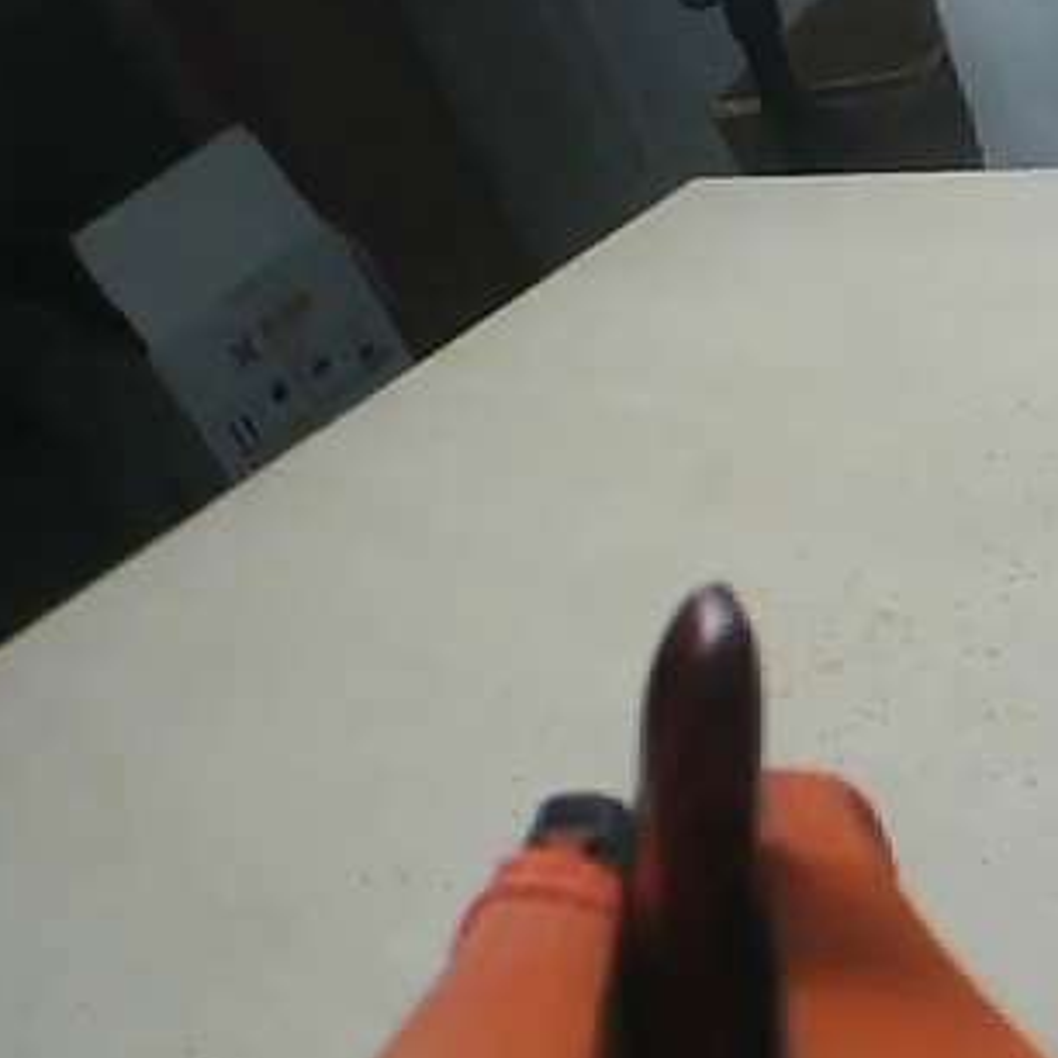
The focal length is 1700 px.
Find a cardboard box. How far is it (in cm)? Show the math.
Location: (257, 316)
Edge pixels: (152, 360), (341, 233)
Size in the image = √((341 − 152)² + (360 − 233)²) = 228 px
Actual size ≈ 20.5 cm
Depth = focal length × actual size / size in the image = 1700 × 20.5 / 228 = 152.9 cm
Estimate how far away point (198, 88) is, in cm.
162.5
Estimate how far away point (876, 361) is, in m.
0.592
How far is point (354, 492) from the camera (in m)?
0.676
